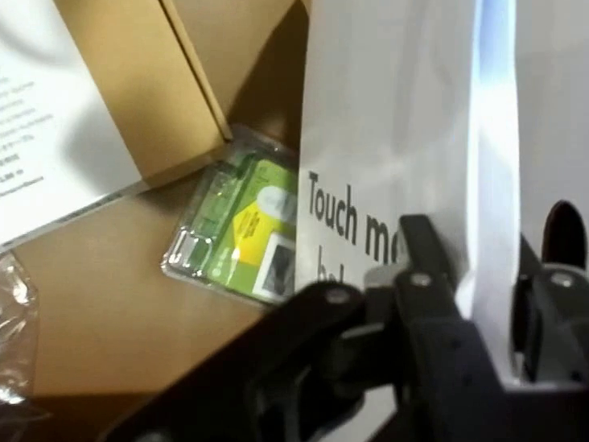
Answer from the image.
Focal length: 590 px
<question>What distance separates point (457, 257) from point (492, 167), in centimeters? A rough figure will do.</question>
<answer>I'd say 2 centimeters.</answer>
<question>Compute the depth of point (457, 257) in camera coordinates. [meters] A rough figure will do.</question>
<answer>Somewhere near 0.14 meters.</answer>
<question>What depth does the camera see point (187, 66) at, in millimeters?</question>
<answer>That's 319 millimeters.</answer>
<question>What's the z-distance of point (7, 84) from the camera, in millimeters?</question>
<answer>Its depth is about 309 millimeters.</answer>
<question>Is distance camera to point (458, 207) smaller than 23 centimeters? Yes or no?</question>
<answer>yes</answer>
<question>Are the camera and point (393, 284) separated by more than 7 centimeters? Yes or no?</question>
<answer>yes</answer>
